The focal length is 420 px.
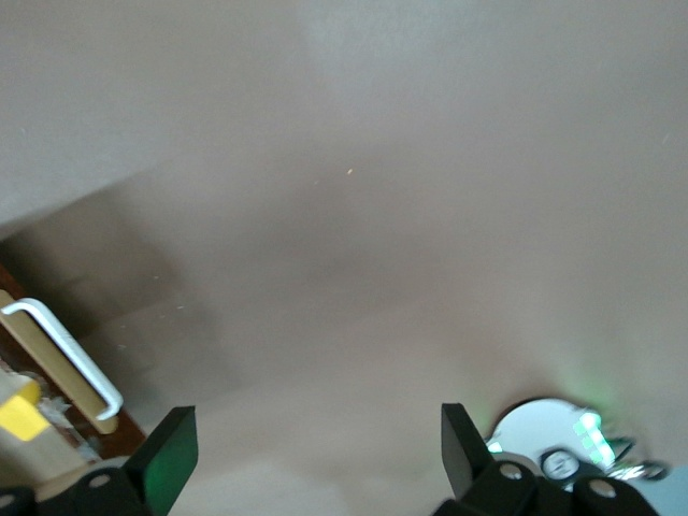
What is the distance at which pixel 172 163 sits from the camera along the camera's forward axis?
52.2 centimetres

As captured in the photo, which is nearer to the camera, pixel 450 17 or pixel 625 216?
pixel 450 17

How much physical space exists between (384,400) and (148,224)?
17.29 inches

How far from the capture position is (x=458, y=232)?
55.6 cm

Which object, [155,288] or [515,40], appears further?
[155,288]

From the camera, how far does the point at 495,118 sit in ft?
1.636

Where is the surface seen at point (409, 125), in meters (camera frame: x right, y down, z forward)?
(0.076, -0.163, 0.503)

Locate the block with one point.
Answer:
(22, 413)

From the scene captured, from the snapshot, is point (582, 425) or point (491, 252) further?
point (582, 425)

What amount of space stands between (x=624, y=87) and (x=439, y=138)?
221 millimetres

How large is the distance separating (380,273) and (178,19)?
1.277 ft

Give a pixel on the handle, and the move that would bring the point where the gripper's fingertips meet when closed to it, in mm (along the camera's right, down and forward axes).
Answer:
(75, 353), offset (-292, 45, 296)

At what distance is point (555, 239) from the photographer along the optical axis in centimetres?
55.8

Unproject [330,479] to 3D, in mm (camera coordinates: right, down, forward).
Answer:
(-29, 394, 739)

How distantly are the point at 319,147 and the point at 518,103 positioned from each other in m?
0.244

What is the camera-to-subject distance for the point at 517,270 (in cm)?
57.6

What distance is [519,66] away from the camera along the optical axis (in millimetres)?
476

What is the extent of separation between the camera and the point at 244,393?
66.4 centimetres

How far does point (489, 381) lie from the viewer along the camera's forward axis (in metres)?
0.650
